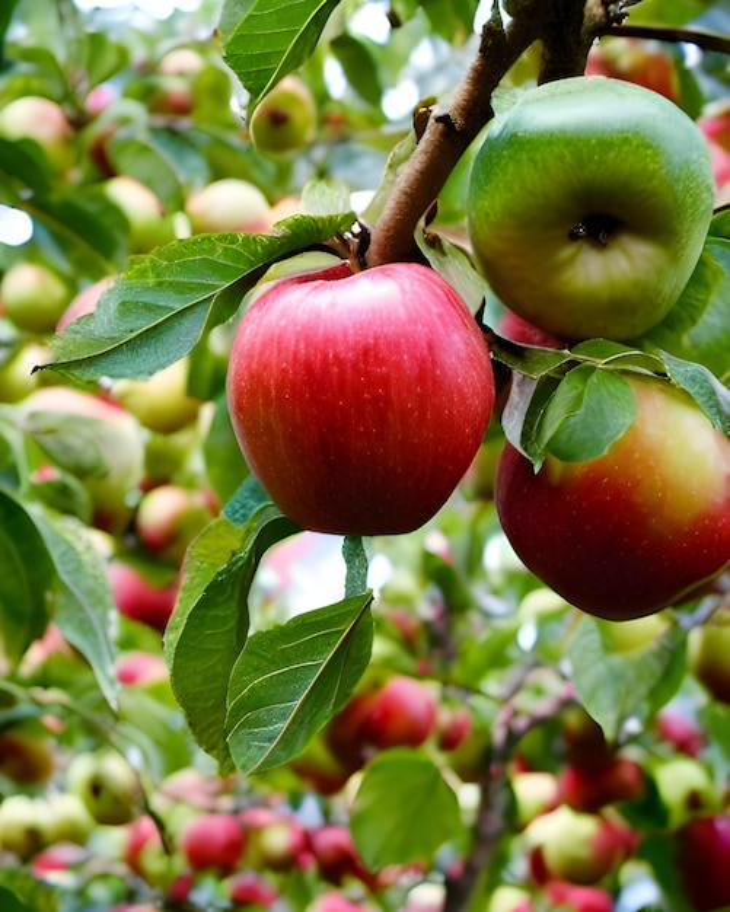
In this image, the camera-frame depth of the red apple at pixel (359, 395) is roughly 44cm.
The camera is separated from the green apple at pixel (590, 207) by 47cm.
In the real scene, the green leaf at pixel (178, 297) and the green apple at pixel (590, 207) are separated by 12cm, point to point.
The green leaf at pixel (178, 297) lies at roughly 47cm from the camera.
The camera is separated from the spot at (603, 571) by 48cm.
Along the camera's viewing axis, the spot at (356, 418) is 44cm out.
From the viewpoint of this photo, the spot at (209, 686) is 50cm away.
